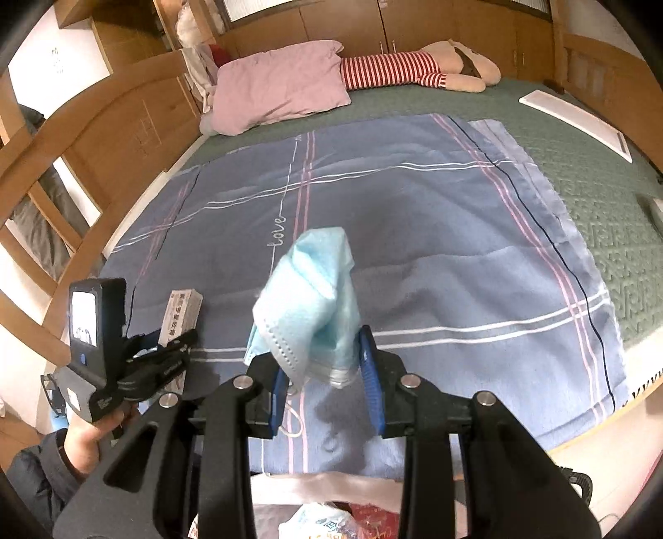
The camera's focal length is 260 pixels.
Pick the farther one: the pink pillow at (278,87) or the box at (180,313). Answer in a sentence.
Measured from the camera, the farther of the pink pillow at (278,87) and the box at (180,313) is the pink pillow.
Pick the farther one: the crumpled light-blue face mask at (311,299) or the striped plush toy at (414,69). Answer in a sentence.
Measured from the camera, the farther of the crumpled light-blue face mask at (311,299) and the striped plush toy at (414,69) is the striped plush toy.
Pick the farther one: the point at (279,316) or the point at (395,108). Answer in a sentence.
Measured from the camera, the farther of the point at (279,316) and the point at (395,108) is the point at (395,108).
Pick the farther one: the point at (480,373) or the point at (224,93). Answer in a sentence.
Measured from the camera, the farther of the point at (480,373) and the point at (224,93) is the point at (224,93).
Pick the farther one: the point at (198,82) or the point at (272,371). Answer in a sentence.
Measured from the camera, the farther of the point at (198,82) and the point at (272,371) is the point at (198,82).
